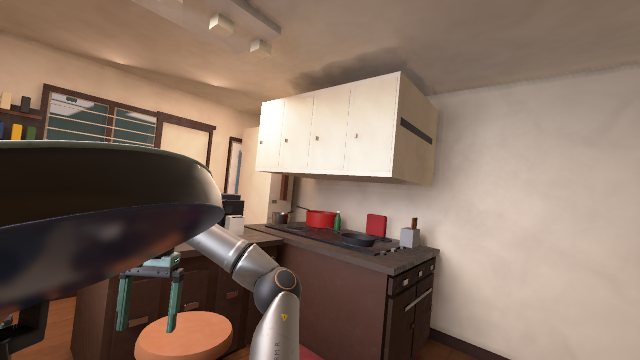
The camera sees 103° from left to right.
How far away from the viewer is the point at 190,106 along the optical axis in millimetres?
3772

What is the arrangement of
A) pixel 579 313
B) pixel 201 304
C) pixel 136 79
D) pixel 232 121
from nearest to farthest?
pixel 201 304 < pixel 579 313 < pixel 136 79 < pixel 232 121

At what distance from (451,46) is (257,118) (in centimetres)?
344.4

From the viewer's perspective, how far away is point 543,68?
2194 mm

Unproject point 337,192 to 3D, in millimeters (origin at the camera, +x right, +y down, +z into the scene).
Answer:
(253, 181, 3712)

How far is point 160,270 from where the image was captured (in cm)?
49.1

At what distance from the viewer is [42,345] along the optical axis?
2070 millimetres

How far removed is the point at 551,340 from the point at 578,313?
31.9 cm

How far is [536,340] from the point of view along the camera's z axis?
2223 mm

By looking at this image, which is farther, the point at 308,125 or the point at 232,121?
the point at 232,121

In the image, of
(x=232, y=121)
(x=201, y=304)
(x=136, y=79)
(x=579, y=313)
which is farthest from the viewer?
(x=232, y=121)

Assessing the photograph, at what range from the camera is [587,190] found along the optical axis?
6.912ft

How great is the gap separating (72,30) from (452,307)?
14.746 ft

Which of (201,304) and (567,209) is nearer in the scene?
(201,304)

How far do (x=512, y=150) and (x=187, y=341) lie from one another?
9.722ft

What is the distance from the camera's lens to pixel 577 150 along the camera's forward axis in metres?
2.165

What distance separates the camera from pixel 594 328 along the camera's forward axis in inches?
79.34

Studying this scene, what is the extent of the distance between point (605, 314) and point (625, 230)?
66.8 centimetres

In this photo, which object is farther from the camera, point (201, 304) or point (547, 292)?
point (547, 292)

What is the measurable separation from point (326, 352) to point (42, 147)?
255.2 centimetres

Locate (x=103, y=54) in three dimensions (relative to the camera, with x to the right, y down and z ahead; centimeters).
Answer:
(-231.2, -134.0, 273.7)

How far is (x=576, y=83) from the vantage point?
2205 millimetres

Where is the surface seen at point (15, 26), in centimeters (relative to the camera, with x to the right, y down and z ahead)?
(-277.5, -139.9, 233.6)
